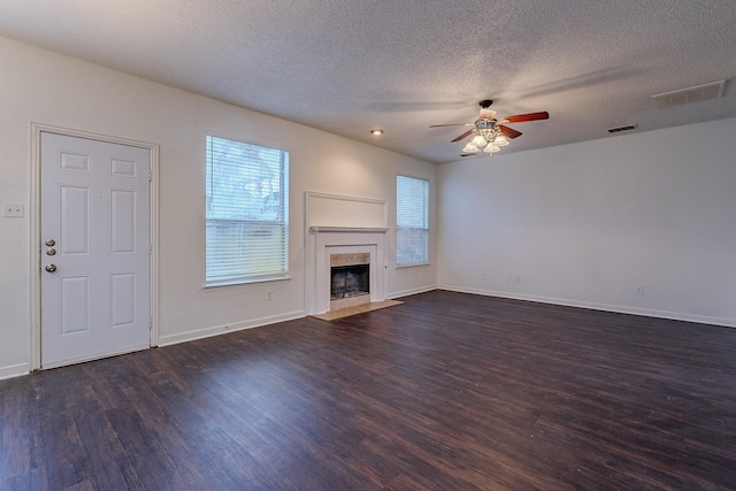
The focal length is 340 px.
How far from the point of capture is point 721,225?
182 inches

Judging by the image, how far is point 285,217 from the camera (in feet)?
15.6

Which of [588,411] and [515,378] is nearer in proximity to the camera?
[588,411]

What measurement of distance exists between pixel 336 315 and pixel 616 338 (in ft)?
11.7

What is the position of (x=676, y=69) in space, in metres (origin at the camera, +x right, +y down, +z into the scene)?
(2.91, -1.66, 3.16)

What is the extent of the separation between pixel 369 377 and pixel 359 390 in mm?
250

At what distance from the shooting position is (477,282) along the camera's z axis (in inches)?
275

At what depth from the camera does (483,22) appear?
2506mm

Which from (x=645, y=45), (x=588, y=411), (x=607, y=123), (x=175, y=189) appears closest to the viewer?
(x=588, y=411)

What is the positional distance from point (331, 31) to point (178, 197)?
243 cm

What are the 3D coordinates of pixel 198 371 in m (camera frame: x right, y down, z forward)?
(-1.50, 1.12, 2.97)

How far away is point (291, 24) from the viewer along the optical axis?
8.43ft

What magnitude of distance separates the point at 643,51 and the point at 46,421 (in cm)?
529

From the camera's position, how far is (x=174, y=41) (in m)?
2.81

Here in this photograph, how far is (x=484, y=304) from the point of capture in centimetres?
593

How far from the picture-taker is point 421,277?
23.6 ft

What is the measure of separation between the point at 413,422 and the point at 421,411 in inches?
6.4

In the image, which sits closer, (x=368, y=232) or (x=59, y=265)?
(x=59, y=265)

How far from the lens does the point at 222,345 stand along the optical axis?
3680mm

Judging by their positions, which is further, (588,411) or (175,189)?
(175,189)

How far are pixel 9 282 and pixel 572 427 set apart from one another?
4.50 meters

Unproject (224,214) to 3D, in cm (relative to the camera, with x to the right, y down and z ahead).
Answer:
(-177, -38, 415)

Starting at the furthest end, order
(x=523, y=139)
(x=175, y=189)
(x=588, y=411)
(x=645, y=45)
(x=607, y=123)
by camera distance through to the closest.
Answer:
(x=523, y=139) → (x=607, y=123) → (x=175, y=189) → (x=645, y=45) → (x=588, y=411)
